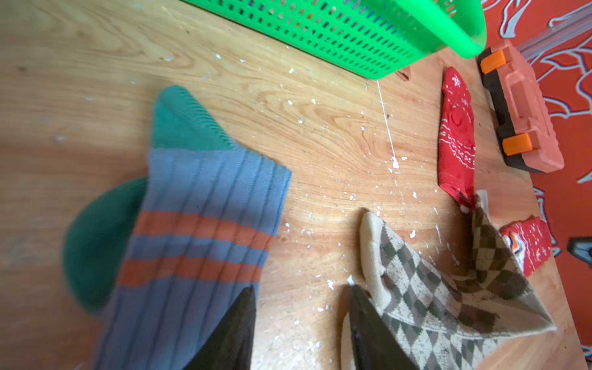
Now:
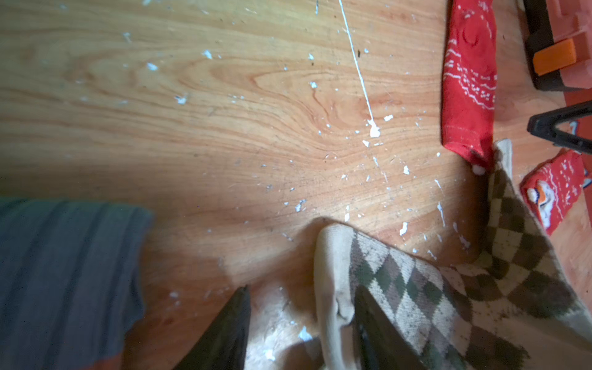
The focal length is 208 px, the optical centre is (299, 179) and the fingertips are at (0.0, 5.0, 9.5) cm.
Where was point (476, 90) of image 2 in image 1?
[461, 154]
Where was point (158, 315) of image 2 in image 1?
[279, 234]
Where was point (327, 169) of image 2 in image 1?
[368, 179]
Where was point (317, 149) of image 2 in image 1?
[363, 166]
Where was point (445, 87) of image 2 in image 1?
[440, 147]
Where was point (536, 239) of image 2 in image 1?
[503, 250]
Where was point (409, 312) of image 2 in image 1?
[418, 284]
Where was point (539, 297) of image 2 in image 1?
[506, 285]
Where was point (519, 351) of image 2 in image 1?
[493, 314]
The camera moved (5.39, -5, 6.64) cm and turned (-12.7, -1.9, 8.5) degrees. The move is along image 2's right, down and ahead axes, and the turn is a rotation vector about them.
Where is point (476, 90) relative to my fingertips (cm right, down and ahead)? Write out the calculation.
Match in image 1: (461, 154)
Lens distortion: small, but non-square pixels can throw off triangulation
Depth ≈ 21.9 cm
Right of the camera ≈ 18.7 cm
Down from the camera ≈ -8.8 cm
From the fingertips = (right, down, depth) - fingertips = (18.7, -8.8, 21.9) - (0.0, 5.0, 9.5) = (18.7, -13.8, 12.4) cm
Between the fingers? no
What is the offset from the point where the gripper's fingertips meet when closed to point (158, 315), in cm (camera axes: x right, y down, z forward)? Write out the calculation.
Match in image 1: (279, 234)
Lens distortion: small
With the camera's turn undone = (279, 234) rotated by (12.7, 1.9, -8.5) degrees = (291, 189)
Disparity in x = 291 - 158 = 133 px
Pixels from centre = 291 - 299 = -8 px
Depth = (focal length * move right - pixels from centre * move ahead) / disparity = (208 * 5.39 - (-8) * 6.64) / 133 = (1121.12 - (-53.12)) / 133 = 1174.24 / 133 = 8.8 cm
Right of the camera ≈ -6.0 cm
Down from the camera ≈ 5.4 cm
From the fingertips = (right, down, depth) - fingertips = (-6.0, 5.4, 8.8) - (0.0, 5.0, 9.5) = (-6.0, 0.4, -0.7) cm
Between the fingers? no
